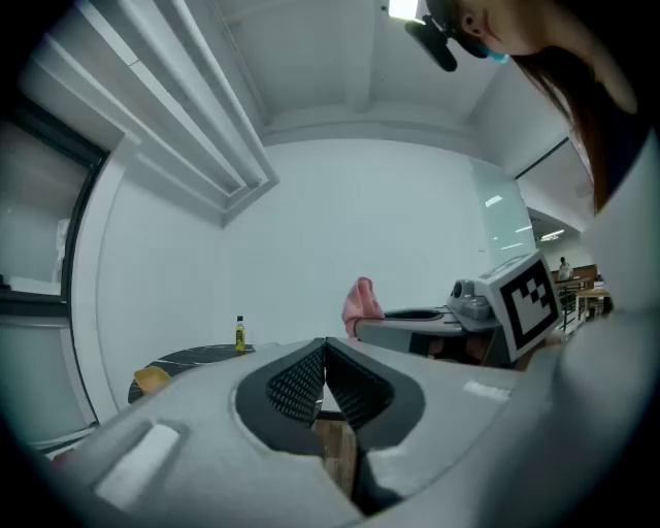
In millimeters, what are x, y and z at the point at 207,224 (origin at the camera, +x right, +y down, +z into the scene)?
(-1017, -326, 1122)

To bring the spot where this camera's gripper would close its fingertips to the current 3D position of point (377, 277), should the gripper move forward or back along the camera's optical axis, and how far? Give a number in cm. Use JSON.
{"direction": "forward", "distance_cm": 98.4}

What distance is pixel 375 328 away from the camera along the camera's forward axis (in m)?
0.14

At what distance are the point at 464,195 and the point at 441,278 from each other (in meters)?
0.87

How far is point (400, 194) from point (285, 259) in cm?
108.6

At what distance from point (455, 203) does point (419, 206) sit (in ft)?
1.28

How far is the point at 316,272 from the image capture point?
1.14 meters

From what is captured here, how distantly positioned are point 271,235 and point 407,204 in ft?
3.76

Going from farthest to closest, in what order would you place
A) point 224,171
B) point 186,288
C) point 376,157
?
point 376,157 → point 224,171 → point 186,288

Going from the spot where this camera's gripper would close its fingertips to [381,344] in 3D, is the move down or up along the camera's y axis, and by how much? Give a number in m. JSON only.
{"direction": "down", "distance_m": 0.022}

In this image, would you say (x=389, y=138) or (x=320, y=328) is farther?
(x=389, y=138)

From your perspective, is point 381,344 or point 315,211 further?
point 315,211

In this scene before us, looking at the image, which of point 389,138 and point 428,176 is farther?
point 389,138

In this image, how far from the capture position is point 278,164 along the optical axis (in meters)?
1.35

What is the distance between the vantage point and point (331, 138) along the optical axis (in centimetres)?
135.6

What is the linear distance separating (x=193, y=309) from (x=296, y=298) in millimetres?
821

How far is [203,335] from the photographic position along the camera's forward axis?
39.88 inches

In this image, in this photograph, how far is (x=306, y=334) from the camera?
1081 millimetres

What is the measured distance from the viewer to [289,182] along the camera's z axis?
51.01 inches

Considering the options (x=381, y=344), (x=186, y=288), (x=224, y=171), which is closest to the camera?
(x=381, y=344)

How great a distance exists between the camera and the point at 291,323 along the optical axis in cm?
110.5

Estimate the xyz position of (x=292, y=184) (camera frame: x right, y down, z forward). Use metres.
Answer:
(-0.311, -0.699, 1.288)

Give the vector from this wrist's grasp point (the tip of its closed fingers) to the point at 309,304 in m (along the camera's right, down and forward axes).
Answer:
(-0.135, 0.255, 1.002)

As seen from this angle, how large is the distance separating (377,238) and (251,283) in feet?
3.46

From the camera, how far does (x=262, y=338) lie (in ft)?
3.63

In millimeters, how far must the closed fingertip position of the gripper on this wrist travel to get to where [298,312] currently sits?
1074

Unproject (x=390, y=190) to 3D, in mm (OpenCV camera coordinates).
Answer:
(528, -607, 1189)
